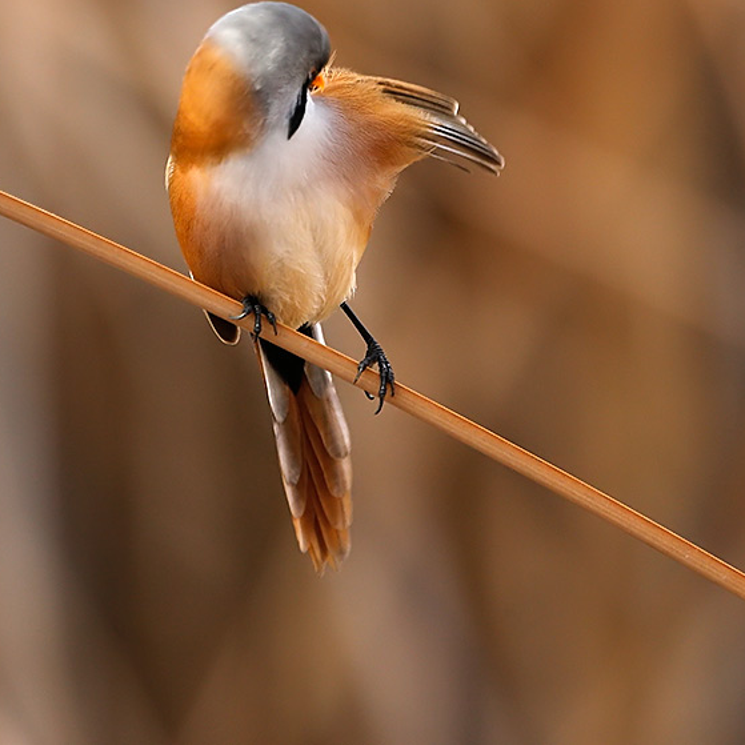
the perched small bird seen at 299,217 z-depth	0.452 m
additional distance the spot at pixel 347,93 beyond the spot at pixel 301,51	0.063 m
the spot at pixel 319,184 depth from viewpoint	0.452 m
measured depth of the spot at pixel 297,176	0.446 m
